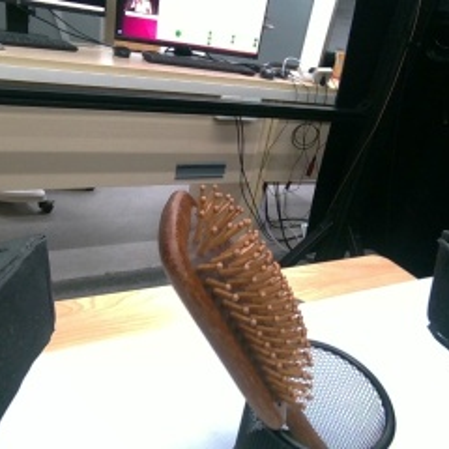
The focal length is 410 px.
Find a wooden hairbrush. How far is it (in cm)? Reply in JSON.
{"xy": [227, 277], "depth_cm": 17.6}
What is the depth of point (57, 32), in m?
1.605
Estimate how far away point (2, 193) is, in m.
1.765
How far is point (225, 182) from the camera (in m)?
1.644
